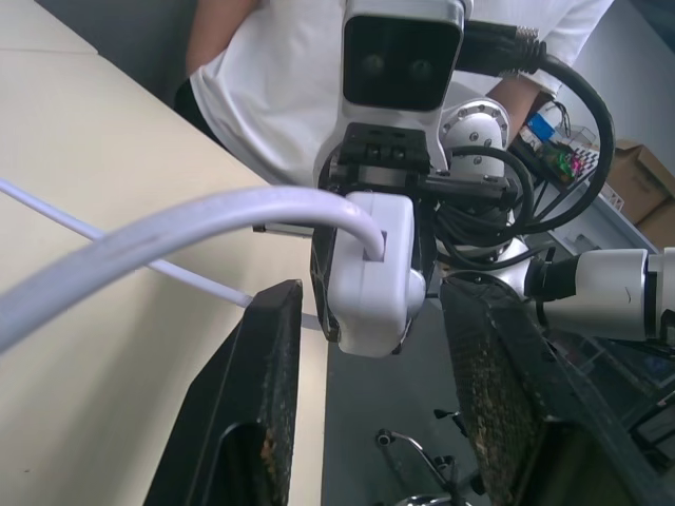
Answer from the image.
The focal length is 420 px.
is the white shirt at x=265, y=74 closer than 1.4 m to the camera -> Yes.
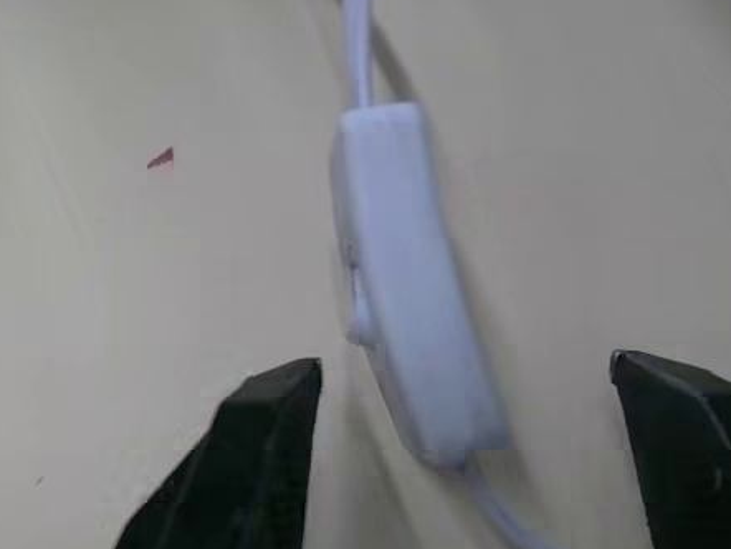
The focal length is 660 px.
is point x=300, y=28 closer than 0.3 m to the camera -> Yes.
